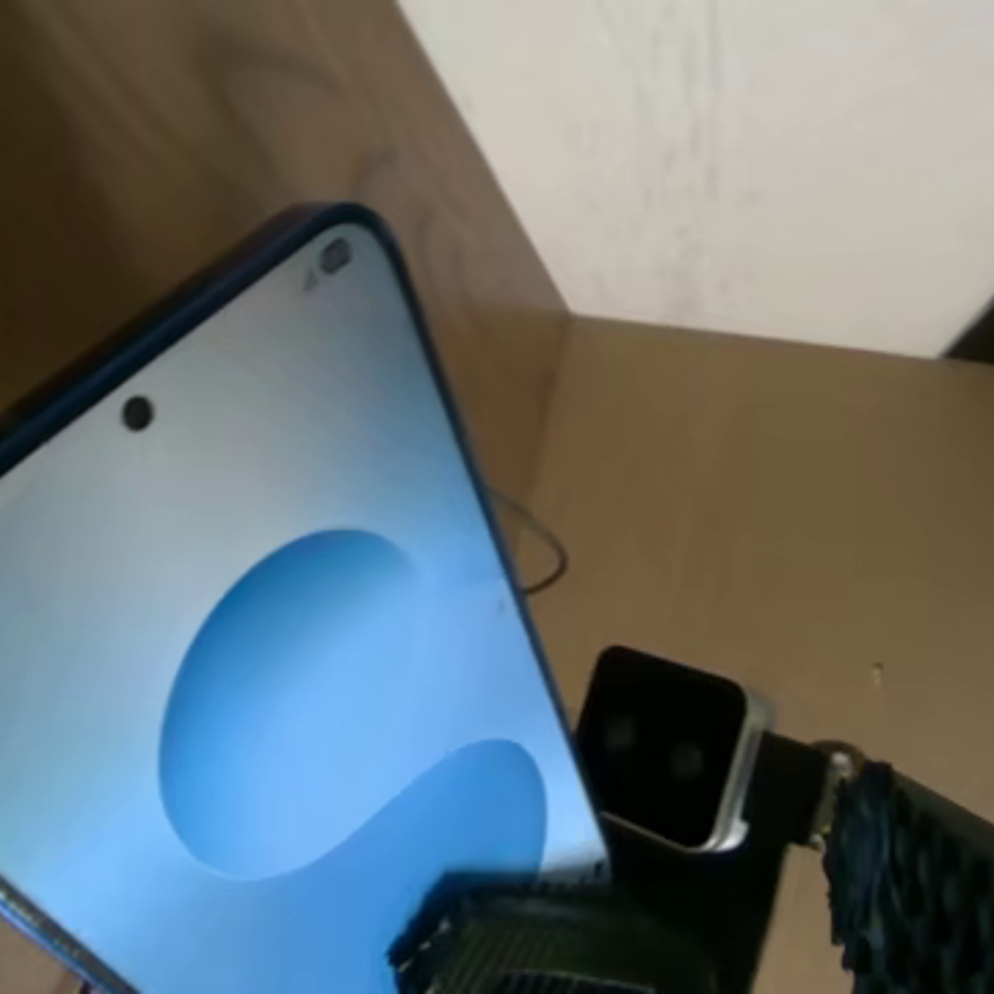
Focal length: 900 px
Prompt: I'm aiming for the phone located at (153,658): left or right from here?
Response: To line up with the phone located at (153,658), the gripper must shift left.

